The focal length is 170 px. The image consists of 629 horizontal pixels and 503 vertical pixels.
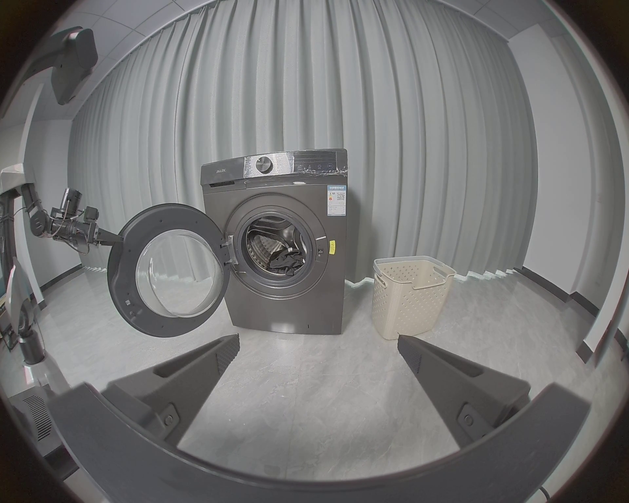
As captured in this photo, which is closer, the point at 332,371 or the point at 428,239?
the point at 332,371

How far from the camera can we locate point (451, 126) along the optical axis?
85.2 cm

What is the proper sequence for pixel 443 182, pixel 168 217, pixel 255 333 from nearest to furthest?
pixel 168 217 → pixel 255 333 → pixel 443 182

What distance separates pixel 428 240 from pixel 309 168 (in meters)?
1.110

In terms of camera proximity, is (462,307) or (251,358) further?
(462,307)

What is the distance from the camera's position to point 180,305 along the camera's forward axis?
40.02 inches

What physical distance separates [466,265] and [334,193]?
146.9cm

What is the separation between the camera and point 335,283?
2.314ft

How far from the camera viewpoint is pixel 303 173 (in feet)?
1.839

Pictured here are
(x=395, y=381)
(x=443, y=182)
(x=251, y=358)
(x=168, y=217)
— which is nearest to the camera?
(x=168, y=217)

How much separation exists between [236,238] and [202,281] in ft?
3.318

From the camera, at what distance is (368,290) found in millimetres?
1212

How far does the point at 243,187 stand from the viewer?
0.595 metres

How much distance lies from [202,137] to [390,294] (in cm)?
158.7

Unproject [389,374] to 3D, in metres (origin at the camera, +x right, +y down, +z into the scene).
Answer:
(0.310, 0.516, 0.579)

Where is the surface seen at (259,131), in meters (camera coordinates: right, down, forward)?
(-0.371, -0.804, 0.969)

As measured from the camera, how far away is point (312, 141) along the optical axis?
39.86 inches

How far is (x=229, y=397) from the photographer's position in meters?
0.485

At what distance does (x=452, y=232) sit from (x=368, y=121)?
104.5 centimetres

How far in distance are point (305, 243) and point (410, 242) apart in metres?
0.922

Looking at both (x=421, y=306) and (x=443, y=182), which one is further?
(x=443, y=182)

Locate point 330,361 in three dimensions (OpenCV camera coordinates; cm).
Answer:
(6.7, 49.1, 67.6)

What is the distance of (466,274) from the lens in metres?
1.238
